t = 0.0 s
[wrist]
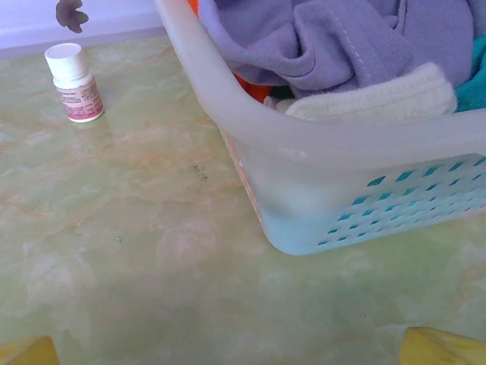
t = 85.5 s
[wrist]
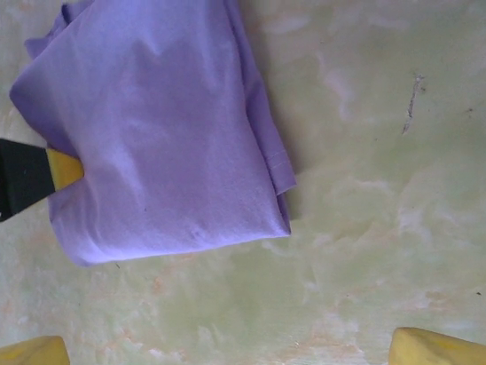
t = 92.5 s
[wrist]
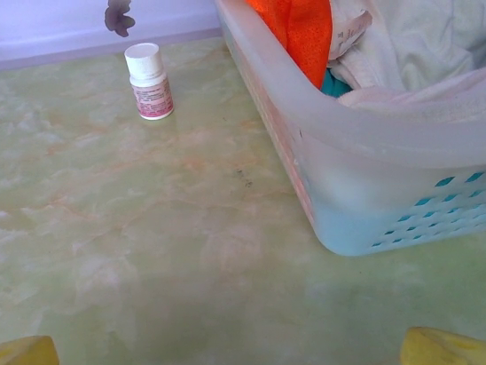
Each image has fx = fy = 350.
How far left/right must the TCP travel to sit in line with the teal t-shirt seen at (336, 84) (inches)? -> Best guess: 2.1 inches right.
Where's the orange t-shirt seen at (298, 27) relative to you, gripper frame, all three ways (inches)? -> Shift 1.2 inches right, 3.3 inches up and 3.7 inches forward.
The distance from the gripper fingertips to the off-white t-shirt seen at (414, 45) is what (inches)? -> Around 6.4 inches to the off-white t-shirt seen at (414, 45).
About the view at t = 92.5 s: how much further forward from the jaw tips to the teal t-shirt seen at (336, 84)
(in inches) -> 4.2 inches forward.
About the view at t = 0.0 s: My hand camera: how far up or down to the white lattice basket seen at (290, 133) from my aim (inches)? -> Target offset 2.1 inches up.
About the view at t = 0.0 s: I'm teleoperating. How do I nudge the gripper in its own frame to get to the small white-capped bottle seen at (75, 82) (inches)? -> 4.2 inches left, 2.2 inches up and 7.6 inches forward, gripper frame.
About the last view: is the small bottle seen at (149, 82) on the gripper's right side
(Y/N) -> N
